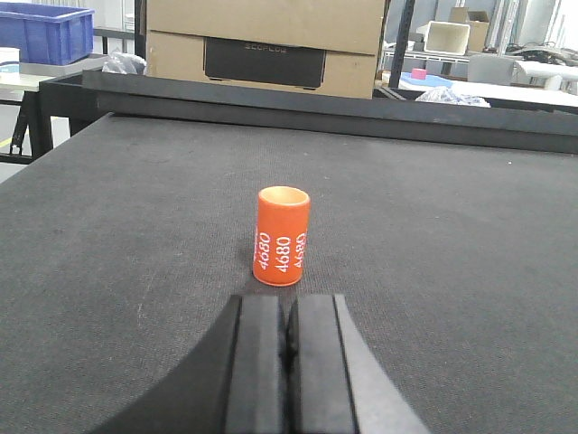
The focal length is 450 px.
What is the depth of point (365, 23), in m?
0.872
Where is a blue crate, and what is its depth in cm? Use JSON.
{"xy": [44, 32], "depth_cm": 131.4}
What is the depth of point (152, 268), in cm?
40.4
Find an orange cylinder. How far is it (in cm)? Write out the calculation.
Position in the image: (281, 235)
Endpoints: (277, 286), (285, 186)
Size in the image = sqrt((285 - 277)^2 + (286 - 186)^2) = 100 px
True size: about 8.9 cm
Depth = focal length * true size / size in the image = 450 * 8.9 / 100 = 40.0 cm
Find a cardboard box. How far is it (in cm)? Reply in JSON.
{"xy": [265, 41], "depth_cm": 86.9}
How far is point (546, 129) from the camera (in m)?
0.938
